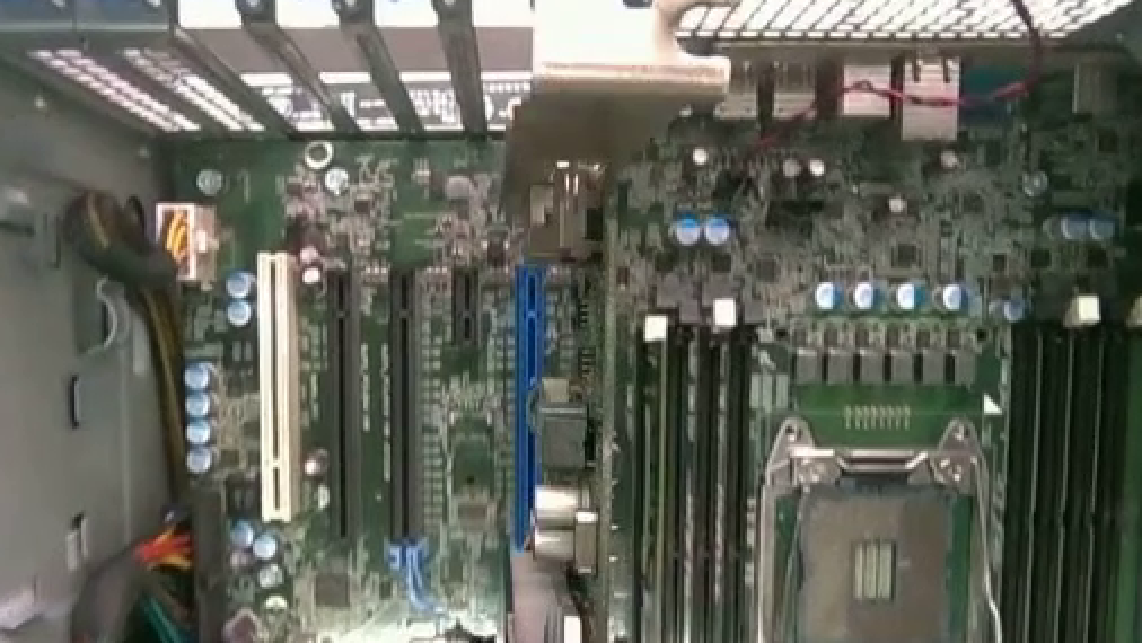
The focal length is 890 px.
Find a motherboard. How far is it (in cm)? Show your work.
Location: (845, 346)
Endpoints: (201, 488), (1130, 467)
Apparent size = √((1130 − 201)² + (488 − 467)²) = 929 px
Actual size ≈ 30.8 cm
Distance = focal length × actual size ÷ apparent size = 890 × 30.8 ÷ 929 = 29.5 cm
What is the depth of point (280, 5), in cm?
18.2
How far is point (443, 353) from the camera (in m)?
0.294
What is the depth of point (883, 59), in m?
0.258
